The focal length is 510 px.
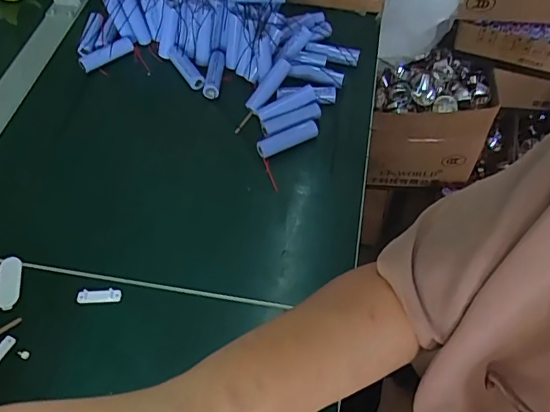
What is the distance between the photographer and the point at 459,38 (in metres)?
0.926

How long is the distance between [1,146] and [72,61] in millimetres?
134

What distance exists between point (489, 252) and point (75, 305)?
0.338m

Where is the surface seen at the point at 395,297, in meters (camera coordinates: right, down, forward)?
(0.081, 0.062, 0.344)

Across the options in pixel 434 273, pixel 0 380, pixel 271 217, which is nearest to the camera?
pixel 434 273

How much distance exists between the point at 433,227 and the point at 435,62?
69.1 cm

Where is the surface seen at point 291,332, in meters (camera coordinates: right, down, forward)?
(0.009, 0.071, 0.288)

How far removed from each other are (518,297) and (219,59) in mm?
437

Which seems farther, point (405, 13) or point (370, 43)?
point (405, 13)

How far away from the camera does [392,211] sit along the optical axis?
1.171m

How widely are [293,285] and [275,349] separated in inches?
6.90

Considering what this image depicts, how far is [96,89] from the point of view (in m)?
0.621

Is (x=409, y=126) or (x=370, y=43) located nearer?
(x=370, y=43)

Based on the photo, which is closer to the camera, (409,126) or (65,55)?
(65,55)

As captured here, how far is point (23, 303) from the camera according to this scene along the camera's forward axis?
1.457 ft

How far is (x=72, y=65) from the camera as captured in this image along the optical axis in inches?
24.25

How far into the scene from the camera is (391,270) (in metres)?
0.348

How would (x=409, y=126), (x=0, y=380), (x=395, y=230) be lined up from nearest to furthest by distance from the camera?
1. (x=0, y=380)
2. (x=409, y=126)
3. (x=395, y=230)

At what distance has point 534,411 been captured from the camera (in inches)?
10.15

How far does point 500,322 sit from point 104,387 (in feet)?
0.981

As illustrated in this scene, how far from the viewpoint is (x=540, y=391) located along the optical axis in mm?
257

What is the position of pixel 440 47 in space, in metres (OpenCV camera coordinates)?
(0.303, -0.290, 0.938)

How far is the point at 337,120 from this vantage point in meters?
0.546
